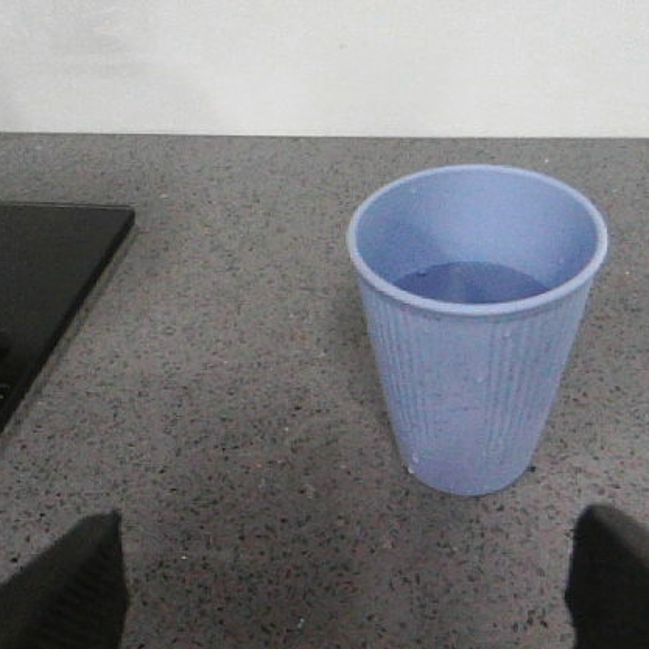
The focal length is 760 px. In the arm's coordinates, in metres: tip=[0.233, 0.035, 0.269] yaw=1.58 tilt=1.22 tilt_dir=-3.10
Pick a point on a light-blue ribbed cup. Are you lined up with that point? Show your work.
Light-blue ribbed cup: at (469, 372)
Where the gripper would land if lowered vertically: below the image
Error right in the image ~ 0.030 m
Error up in the image ~ 0.107 m
Image right, in the arm's axes = (cos(yaw), sin(yaw)) = (cos(1.58), sin(1.58)) = (-0.009, 1.000)
Image up, in the arm's axes = (-sin(yaw), cos(yaw)) = (-1.000, -0.009)
Move = error right * image right + error up * image up = 0.030 * (-0.009, 1.000) + 0.107 * (-1.000, -0.009) = (-0.107, 0.029) m
Goal = tip + move = (0.233, 0.035) + (-0.107, 0.029) = (0.126, 0.064) m
Length of the move = sqrt((-0.107)**2 + 0.029**2) = 0.111 m
Lined up (within 0.02 m)? 0.111 >= 0.02, so no
